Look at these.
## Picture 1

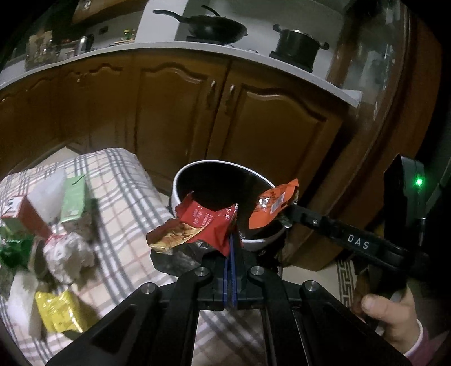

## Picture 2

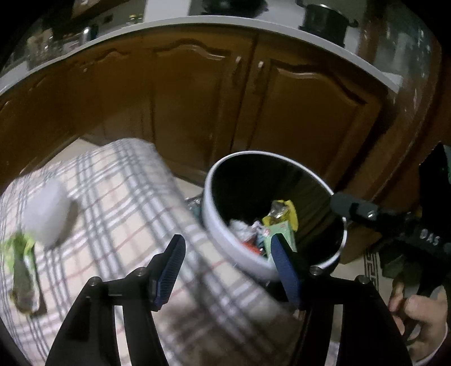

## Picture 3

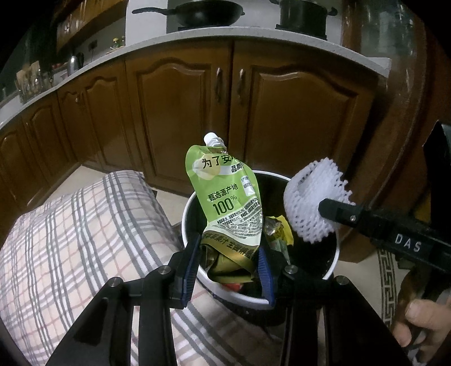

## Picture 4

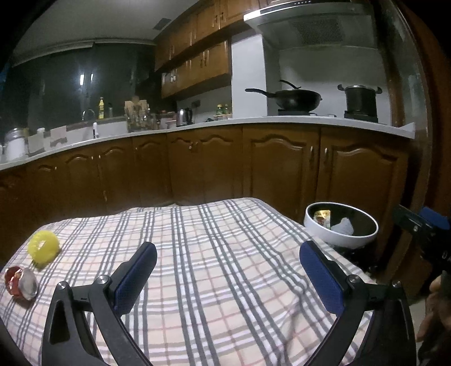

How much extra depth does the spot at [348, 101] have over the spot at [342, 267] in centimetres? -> 50.0
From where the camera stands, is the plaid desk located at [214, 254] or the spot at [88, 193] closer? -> plaid desk located at [214, 254]
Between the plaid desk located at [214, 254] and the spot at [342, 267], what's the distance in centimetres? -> 23.1
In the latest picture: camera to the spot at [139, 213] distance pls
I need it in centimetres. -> 47.7
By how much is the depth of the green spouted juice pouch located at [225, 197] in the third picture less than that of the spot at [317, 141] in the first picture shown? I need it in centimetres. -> 48.6
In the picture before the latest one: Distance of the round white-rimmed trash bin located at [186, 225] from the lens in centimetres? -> 17.6
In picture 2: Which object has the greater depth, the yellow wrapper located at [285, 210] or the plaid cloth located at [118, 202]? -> yellow wrapper
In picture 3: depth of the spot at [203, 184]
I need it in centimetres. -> 11.8
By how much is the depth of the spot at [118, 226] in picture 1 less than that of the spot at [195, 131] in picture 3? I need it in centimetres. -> 39.4
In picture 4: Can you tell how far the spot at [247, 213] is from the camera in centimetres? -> 45.5
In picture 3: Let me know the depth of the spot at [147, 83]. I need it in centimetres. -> 50.2
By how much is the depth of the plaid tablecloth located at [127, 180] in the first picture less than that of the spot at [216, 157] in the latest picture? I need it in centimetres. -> 90.5
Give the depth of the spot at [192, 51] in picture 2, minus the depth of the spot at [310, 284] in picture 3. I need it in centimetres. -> 36.6
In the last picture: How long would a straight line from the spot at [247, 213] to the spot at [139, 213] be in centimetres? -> 31.6
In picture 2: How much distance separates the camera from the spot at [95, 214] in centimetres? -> 16.2
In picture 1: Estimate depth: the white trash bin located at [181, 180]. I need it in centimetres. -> 29.3
